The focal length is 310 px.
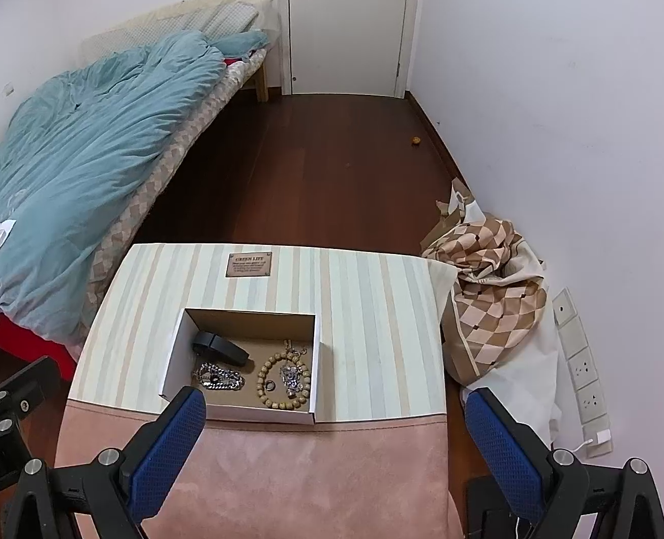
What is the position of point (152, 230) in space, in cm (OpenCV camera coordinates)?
(-77.7, -18.4, 120.3)

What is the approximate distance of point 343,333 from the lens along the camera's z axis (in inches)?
17.12

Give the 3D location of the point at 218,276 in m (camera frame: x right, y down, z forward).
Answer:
(-0.186, 0.008, 0.492)

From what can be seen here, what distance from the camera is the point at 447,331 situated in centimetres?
76.4

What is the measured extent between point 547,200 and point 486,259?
0.28 m

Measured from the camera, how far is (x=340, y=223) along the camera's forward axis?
4.054ft

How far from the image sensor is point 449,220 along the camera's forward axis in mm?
939

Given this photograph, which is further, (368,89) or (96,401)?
(368,89)

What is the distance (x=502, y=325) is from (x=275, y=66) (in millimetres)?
2235

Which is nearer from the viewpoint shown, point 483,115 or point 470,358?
point 470,358

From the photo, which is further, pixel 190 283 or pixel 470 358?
pixel 470 358

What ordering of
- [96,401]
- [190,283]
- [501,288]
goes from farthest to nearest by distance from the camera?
1. [501,288]
2. [190,283]
3. [96,401]

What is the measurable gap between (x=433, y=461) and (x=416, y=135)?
6.030 ft

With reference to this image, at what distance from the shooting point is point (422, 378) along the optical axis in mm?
393

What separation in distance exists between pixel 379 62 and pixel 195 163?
1490 millimetres

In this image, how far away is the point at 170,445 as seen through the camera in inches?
2.92

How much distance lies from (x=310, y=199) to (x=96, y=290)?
0.96 m

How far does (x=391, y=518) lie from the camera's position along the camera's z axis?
0.906 feet

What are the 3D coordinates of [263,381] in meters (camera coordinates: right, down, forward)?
(-0.089, 0.144, 0.382)

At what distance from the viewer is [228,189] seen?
1369 millimetres

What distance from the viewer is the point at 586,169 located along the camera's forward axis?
55.5 centimetres

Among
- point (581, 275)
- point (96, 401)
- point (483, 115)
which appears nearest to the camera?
point (96, 401)

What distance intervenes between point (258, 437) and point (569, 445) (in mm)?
771
